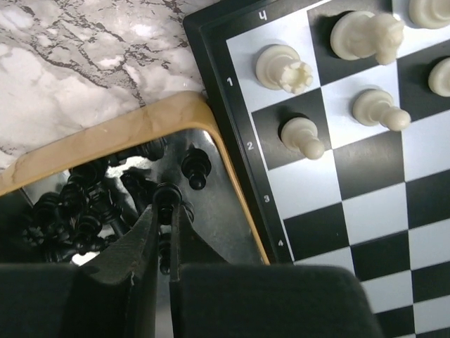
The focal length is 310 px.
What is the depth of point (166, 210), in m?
0.144
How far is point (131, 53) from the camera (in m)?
0.141
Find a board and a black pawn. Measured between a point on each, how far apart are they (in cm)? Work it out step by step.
Board: at (365, 210), depth ~ 16.1 cm
Black pawn: at (196, 167), depth ~ 15.5 cm
Difference across the image ~ 9.3 cm
Depth difference = 16.1 - 15.5 = 0.6 cm
Straight-line distance = sqrt(difference across the image**2 + depth difference**2) = sqrt(9.3**2 + 0.6**2) = 9.3 cm
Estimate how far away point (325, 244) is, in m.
0.171
